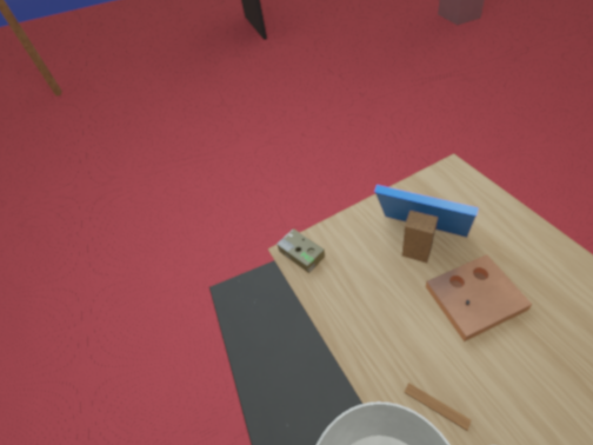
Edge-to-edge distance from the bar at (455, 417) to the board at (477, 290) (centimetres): 9.1
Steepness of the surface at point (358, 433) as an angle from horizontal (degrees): 77
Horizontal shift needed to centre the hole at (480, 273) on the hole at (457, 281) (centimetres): 4.1
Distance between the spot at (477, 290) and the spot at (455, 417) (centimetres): 17.9
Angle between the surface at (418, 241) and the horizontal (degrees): 90
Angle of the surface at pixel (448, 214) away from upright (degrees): 26
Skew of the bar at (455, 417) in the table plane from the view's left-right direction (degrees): 36
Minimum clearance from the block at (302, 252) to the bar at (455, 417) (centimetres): 22.3
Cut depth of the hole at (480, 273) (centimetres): 1.5
